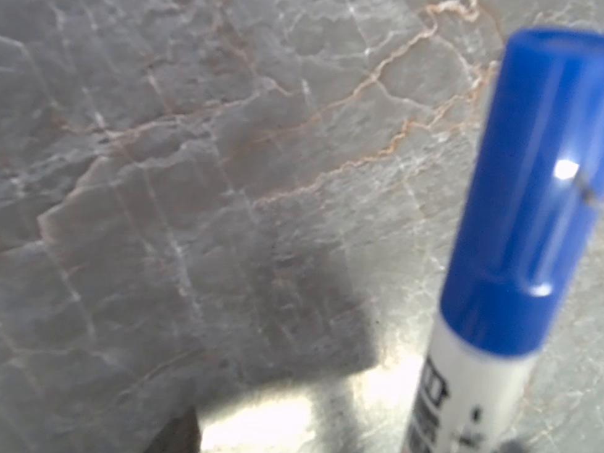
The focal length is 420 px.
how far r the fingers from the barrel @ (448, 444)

1.8 inches

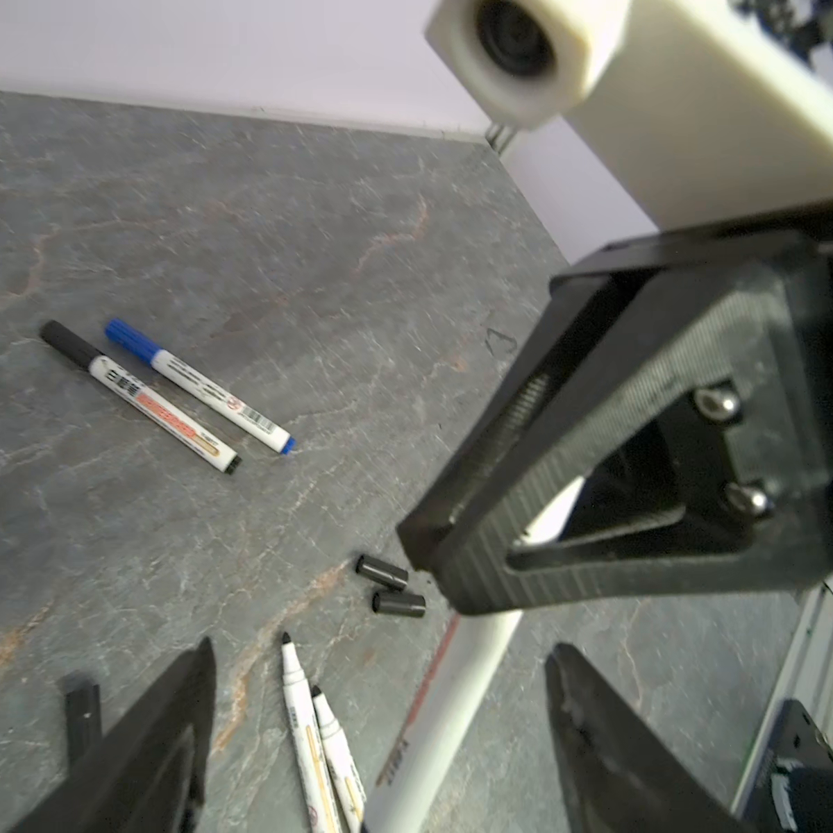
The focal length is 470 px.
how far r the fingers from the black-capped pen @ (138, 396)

9.7 inches

